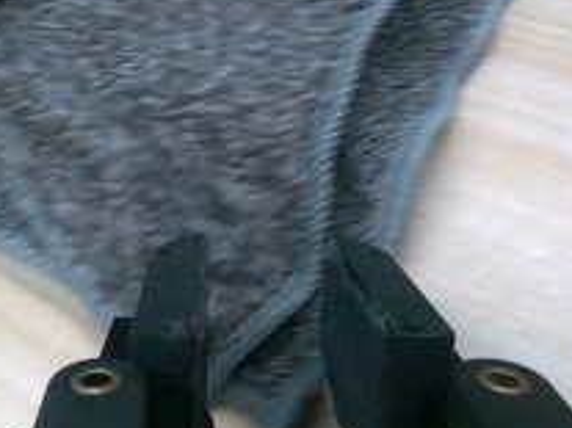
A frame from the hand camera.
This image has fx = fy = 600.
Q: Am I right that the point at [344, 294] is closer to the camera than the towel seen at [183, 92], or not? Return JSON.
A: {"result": true}
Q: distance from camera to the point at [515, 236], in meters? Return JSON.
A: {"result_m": 0.129}
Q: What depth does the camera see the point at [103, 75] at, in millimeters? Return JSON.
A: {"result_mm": 153}
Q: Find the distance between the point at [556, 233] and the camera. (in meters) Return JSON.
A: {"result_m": 0.129}
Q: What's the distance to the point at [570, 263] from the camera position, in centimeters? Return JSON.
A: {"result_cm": 12.5}
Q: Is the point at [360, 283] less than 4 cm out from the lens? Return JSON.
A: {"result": false}
